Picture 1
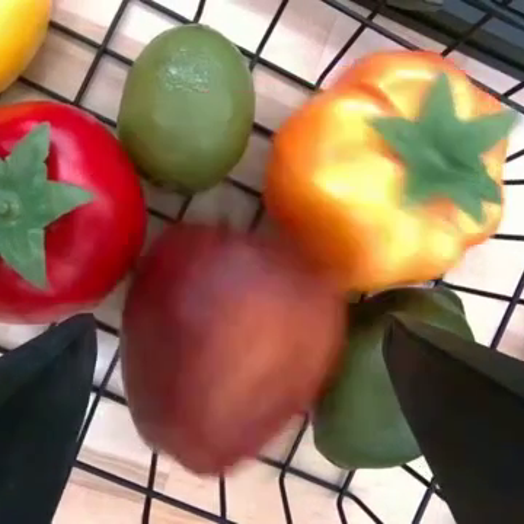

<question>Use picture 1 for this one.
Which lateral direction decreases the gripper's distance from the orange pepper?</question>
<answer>right</answer>
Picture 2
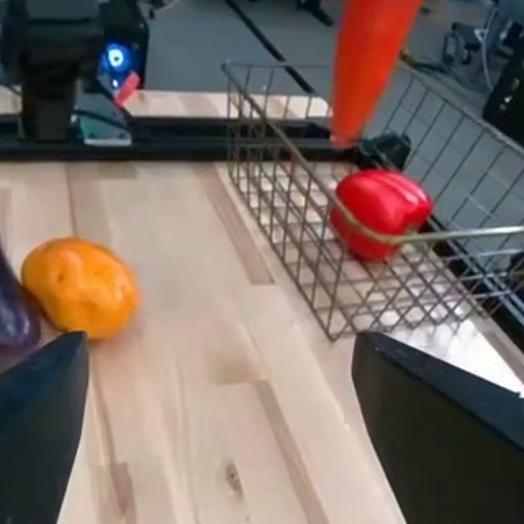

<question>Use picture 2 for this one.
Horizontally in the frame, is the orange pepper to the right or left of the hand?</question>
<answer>left</answer>
